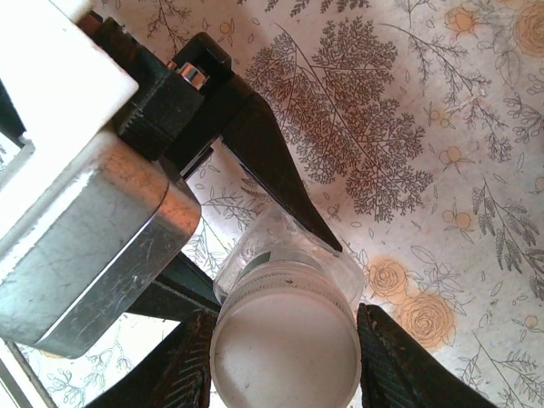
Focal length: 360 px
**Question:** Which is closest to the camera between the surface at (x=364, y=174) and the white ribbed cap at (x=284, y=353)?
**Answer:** The white ribbed cap at (x=284, y=353)

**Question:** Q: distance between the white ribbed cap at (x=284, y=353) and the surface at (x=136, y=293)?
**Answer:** 3.9 centimetres

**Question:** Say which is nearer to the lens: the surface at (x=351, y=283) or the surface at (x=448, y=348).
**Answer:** The surface at (x=351, y=283)

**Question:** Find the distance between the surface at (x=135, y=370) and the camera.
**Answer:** 6.2 centimetres

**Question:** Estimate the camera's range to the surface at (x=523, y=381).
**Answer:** 25.0 centimetres

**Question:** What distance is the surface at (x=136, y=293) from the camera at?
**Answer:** 6.9 centimetres

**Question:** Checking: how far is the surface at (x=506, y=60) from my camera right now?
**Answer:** 24.2 centimetres

